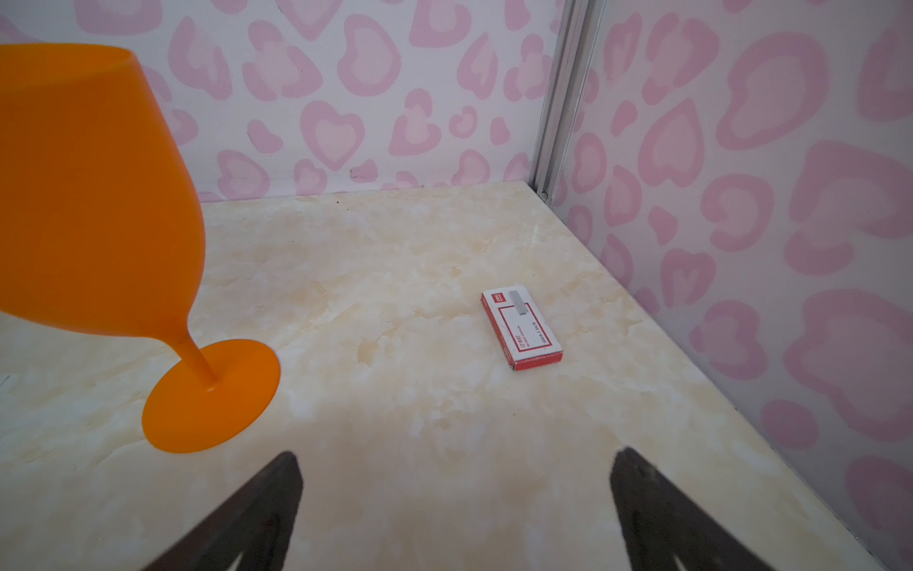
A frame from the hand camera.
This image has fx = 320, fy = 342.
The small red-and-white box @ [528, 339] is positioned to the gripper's right.
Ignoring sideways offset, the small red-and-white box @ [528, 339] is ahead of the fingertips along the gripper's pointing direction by 13.5 cm.
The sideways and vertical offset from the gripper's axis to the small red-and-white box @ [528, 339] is 5.4 cm to the right and 5.1 cm down.
